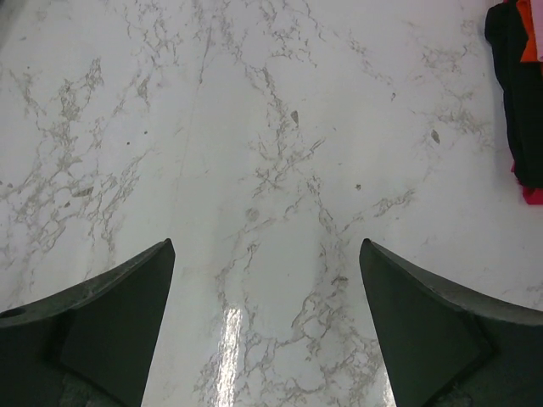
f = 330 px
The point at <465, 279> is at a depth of 24.6 centimetres.
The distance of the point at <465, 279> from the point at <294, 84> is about 23.4 centimetres.
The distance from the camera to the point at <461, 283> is 24.6 centimetres.
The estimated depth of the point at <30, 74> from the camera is 44.1 centimetres.
